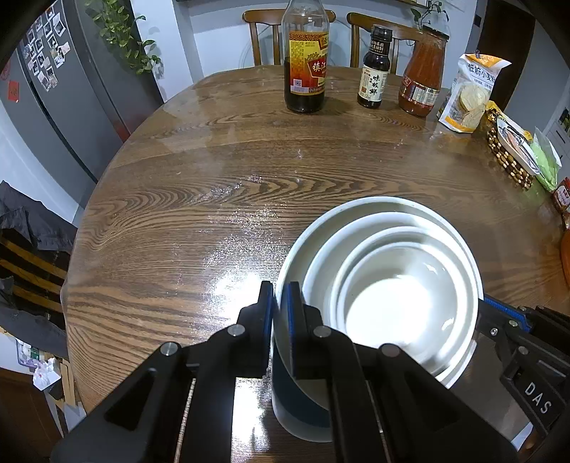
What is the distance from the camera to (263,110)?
32.4cm

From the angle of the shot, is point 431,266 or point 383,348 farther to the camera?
point 431,266

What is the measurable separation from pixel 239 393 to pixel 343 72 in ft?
2.008

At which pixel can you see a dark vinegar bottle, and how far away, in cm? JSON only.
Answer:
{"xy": [306, 71], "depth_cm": 24.1}

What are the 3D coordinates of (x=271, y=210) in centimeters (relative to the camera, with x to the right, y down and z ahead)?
(-1.4, -2.2, 22.6)

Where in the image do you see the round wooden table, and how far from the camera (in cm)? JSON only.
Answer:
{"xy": [213, 178], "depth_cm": 25.2}

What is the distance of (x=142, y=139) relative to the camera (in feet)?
1.036

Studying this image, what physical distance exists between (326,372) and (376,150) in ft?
0.932

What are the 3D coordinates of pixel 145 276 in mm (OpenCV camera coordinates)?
(-147, 48, 194)

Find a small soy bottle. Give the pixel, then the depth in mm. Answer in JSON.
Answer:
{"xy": [374, 71], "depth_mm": 259}

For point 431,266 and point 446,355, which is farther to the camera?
point 431,266

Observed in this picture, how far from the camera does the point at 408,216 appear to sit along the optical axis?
128 mm

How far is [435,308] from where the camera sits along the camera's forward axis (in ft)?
0.380

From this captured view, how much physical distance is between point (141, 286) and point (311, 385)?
191 millimetres

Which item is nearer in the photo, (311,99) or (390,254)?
(390,254)

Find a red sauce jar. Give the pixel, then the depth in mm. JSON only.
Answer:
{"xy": [422, 78], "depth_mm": 250}

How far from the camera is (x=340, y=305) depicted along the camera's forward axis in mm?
117

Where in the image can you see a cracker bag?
(470, 96)

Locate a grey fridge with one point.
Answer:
[53, 89]

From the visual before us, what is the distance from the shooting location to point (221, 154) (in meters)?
0.273

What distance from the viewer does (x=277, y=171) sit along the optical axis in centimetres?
25.2

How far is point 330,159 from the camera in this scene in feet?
0.855

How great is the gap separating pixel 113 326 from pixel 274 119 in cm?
35.3
